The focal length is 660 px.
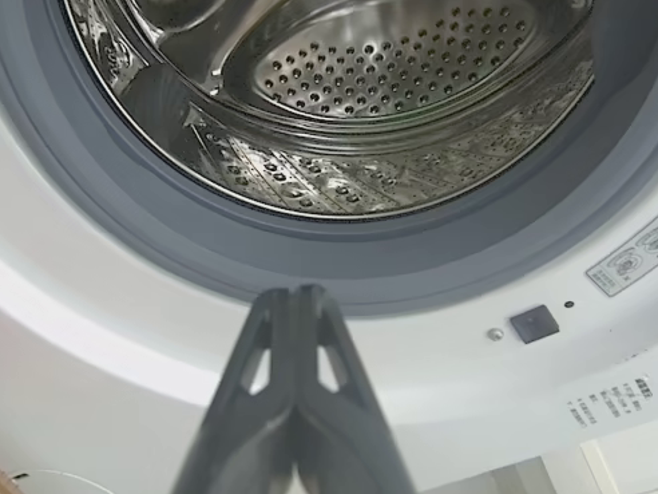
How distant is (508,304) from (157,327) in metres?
0.217

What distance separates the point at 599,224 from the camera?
35.2 cm

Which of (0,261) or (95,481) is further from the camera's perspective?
(95,481)

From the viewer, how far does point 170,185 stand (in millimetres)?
412

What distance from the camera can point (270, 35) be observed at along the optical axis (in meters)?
0.707

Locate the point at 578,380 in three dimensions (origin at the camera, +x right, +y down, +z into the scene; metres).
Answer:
(0.148, 0.080, 0.393)

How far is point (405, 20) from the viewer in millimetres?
692

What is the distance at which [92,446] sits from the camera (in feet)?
1.529

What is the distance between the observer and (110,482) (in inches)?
19.46

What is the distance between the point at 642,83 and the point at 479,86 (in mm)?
429

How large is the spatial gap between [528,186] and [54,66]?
0.267m

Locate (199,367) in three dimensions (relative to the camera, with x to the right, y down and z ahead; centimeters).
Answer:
(-8.6, 8.0, 43.2)

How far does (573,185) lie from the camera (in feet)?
1.124

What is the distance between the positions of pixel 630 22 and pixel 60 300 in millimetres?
354

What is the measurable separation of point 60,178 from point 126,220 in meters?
0.041

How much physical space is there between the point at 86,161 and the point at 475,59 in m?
0.488

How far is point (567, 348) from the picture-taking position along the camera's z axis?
0.399m

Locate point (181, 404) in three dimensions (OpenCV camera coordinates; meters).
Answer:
(-0.098, 0.105, 0.428)

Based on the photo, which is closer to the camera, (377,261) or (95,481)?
(377,261)

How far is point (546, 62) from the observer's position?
0.701 metres
